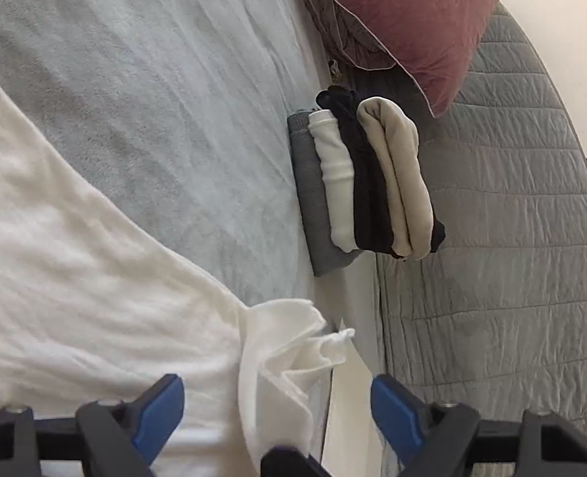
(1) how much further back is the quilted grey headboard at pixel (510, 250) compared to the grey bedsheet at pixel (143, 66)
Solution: 26.9 inches.
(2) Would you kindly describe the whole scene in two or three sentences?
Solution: The photo shows a bed with grey bedding, seen at a tilted angle, with a large piece of white fabric spread across it. A stack of folded grey, white, black and beige fabric items sits near a quilted grey surface, with a dusky pink cushion close by. The dark and blue parts of a gripper are visible along the bottom edge.
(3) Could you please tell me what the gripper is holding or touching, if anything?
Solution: The gripper's jaws look open, with a raised fold of white fabric between them.
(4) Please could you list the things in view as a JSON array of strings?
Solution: ["grey bedding", "white fabric", "stack of folded fabric items", "pink cushion", "quilted grey surface", "pale wall", "gripper"]
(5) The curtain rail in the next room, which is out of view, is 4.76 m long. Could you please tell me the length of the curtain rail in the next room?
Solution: It is 4.76 m.
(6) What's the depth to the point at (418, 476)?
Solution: 2.6 inches.
